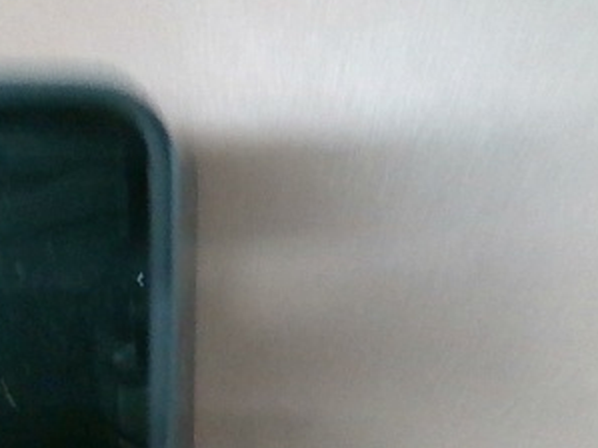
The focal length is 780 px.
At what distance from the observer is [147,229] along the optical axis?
213mm

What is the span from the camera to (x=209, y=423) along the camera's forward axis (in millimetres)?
230

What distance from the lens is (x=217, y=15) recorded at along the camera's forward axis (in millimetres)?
219

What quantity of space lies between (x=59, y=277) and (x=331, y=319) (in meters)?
0.079

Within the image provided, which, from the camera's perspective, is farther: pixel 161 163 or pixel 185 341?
pixel 185 341

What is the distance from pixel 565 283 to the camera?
227 millimetres

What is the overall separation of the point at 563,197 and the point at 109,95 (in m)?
0.130

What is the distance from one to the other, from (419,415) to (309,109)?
0.094 meters

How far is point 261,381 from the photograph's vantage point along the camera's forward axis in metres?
0.229

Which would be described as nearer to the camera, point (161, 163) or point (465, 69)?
point (161, 163)

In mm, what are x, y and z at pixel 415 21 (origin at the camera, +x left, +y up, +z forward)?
(-31, 55, 220)

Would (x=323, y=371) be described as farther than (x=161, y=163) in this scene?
Yes

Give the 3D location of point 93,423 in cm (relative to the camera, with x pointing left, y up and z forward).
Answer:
(6.0, -5.8, 21.8)

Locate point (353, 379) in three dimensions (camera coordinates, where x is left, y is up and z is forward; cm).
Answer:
(-1.5, -4.6, 22.9)

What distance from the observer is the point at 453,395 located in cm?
23.0

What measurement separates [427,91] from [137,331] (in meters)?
0.105

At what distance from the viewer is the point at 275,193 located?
0.735 ft

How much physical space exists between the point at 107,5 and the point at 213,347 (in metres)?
0.104

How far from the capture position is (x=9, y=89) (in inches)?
8.21

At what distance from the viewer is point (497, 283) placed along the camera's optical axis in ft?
0.744

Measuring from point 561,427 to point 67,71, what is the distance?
0.578ft
